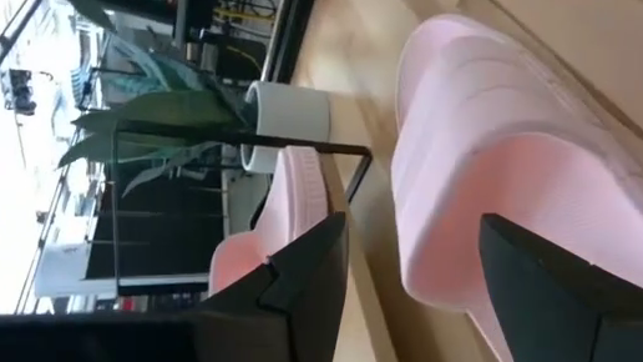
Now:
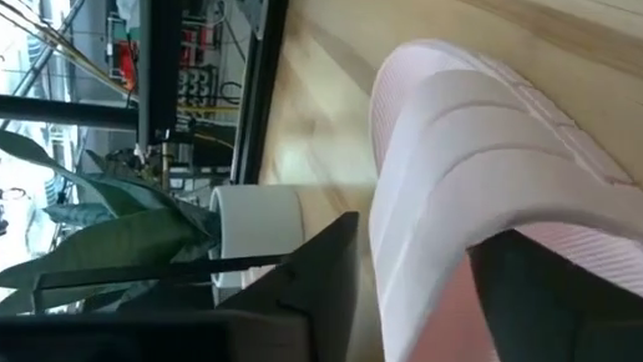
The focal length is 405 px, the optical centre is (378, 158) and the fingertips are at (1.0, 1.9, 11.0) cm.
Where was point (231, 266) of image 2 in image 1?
[269, 142]
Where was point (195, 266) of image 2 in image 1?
[239, 137]
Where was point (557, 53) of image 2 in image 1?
out of view
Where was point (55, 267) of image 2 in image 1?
[129, 117]
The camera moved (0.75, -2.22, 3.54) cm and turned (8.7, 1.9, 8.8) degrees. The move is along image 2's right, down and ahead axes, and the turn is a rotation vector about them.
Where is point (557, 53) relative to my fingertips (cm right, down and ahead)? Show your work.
Same point in image 1: out of view, so can't triangulate
Depth by eye ≈ 14.4 cm
Right of the camera = (x − centre x) × depth / focal length = (557 − 378) × 14.4 / 405 = 6.4 cm
Down from the camera = (y − centre y) × depth / focal length = (53 − 158) × 14.4 / 405 = -3.7 cm
From the fingertips = (right, down, depth) − fingertips = (6.4, -3.7, 14.4) − (1.0, 1.9, 11.0) = (5.4, -5.6, 3.4) cm
Is that point where the fingertips would close? no
